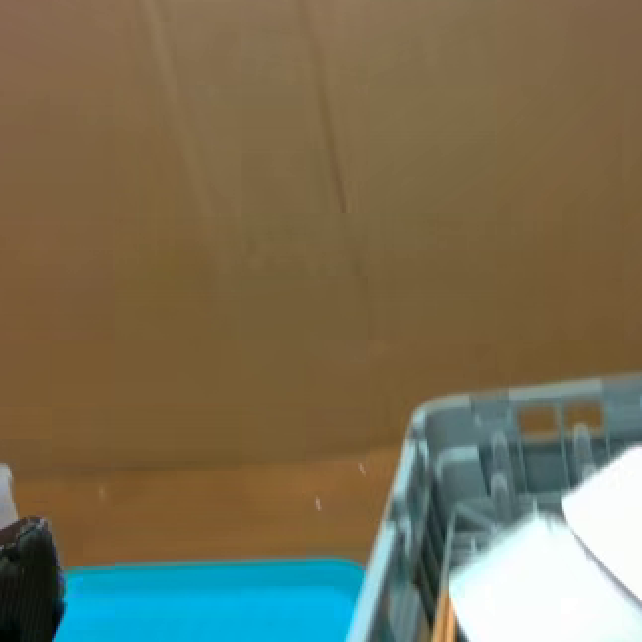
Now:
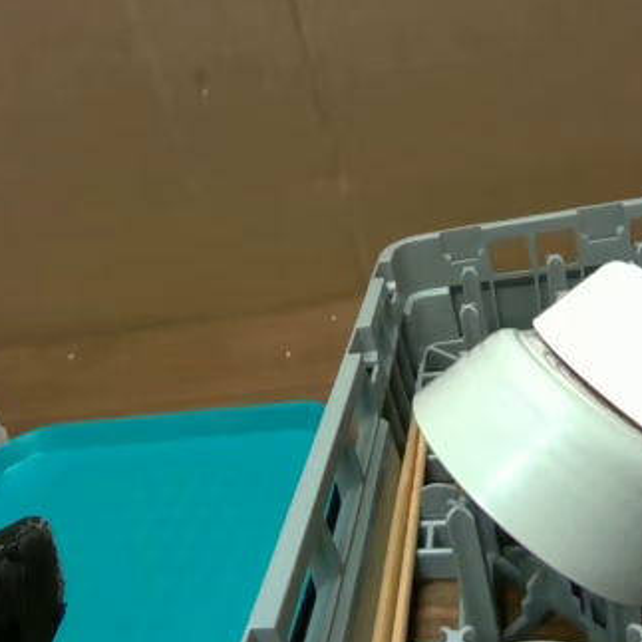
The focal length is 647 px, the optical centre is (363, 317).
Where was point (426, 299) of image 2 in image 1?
[456, 462]
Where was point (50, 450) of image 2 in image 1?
[77, 595]
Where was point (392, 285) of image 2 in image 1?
[425, 448]
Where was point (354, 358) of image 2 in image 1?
[390, 527]
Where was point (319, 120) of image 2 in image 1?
[357, 283]
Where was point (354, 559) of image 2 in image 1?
out of view
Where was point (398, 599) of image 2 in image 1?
out of view
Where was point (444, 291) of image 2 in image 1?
[473, 453]
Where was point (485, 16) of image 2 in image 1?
[512, 201]
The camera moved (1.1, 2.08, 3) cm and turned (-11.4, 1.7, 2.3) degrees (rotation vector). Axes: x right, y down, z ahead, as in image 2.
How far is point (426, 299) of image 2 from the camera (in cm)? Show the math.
Match in image 1: (456, 462)
Lens distortion: small
Without the rotation = (456, 462) rotated by (11.4, -1.7, -2.3) degrees = (438, 327)
Shift in y = 327 - 299 = 28 px
Pixels from centre = 327 - 317 = 10 px
Depth = (focal length * move down - pixels from centre * move ahead) / shift = (647 * 2.08 - 10 * 3) / 28 = (1345.76 - 30) / 28 = 1315.76 / 28 = 47.0 cm
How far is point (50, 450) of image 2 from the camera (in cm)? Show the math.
Match in image 1: (77, 595)
Lens distortion: small
Without the rotation = (77, 595) rotated by (11.4, -1.7, -2.3) degrees = (81, 466)
Shift in x = 81 - 50 = 31 px
Pixels from centre = 81 - 363 = -282 px
Depth = (focal length * move right - pixels from centre * move ahead) / shift = (647 * 1.1 - (-282) * 3) / 31 = (711.7 - (-846)) / 31 = 1557.7 / 31 = 50.2 cm
